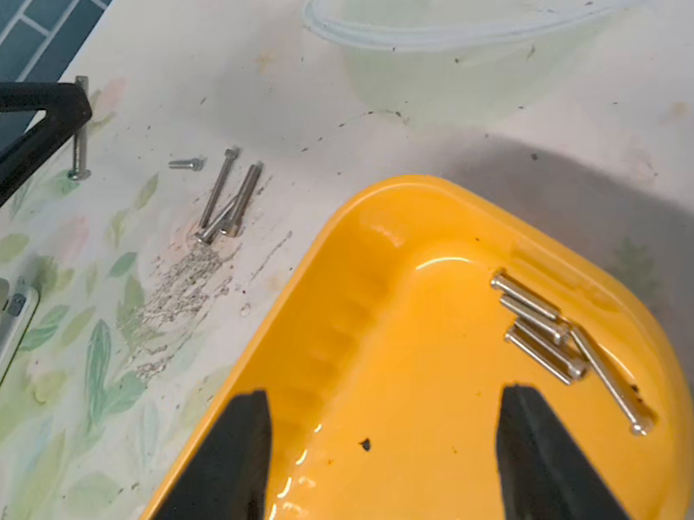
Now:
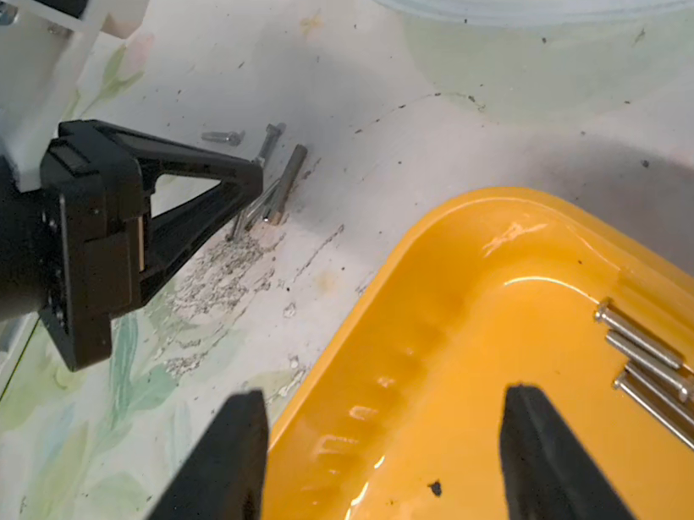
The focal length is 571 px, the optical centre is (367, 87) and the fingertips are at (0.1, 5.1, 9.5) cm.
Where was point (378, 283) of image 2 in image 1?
[304, 266]
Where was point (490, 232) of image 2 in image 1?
[403, 219]
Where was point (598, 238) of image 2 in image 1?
[490, 218]
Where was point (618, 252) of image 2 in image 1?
[506, 228]
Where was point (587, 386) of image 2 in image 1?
[487, 343]
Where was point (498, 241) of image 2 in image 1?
[411, 227]
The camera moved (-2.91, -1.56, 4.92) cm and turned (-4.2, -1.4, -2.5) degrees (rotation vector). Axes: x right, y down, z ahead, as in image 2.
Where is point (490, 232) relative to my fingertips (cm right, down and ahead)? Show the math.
Same point in image 1: (403, 219)
Lens distortion: small
Without the rotation = (403, 219) rotated by (4.2, 1.4, 2.5) degrees = (412, 177)
Disparity in x = 412 - 490 = -78 px
Pixels from centre = 412 - 367 = 45 px
Depth = (focal length · move right - pixels from centre · move ahead) / disparity = (571 · (-2.91) - 45 · 4.92) / (-78) = (-1661.61 - 221.4) / (-78) = -1883.01 / (-78) = 24.1 cm
Right of the camera ≈ 5.2 cm
Down from the camera ≈ 5.7 cm
From the fingertips = (right, down, depth) - fingertips = (5.2, 5.7, 24.1) - (0.1, 5.1, 9.5) = (5.1, 0.6, 14.6) cm
If I closed now, would that point be between the fingertips? no
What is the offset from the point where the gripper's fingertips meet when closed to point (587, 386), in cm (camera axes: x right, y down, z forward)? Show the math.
Same point in image 1: (487, 343)
Lens distortion: small
Without the rotation = (487, 343) rotated by (4.2, 1.4, 2.5) degrees = (488, 301)
Disparity in x = 488 - 587 = -99 px
Pixels from centre = 488 - 367 = 121 px
Depth = (focal length · move right - pixels from centre · move ahead) / disparity = (571 · (-2.91) - 121 · 4.92) / (-99) = (-1661.61 - 595.32) / (-99) = -2256.93 / (-99) = 22.8 cm
Right of the camera ≈ 8.8 cm
Down from the camera ≈ 11.1 cm
From the fingertips = (right, down, depth) - fingertips = (8.8, 11.1, 22.8) - (0.1, 5.1, 9.5) = (8.7, 6.0, 13.3) cm
If I closed now, would that point be between the fingertips? no
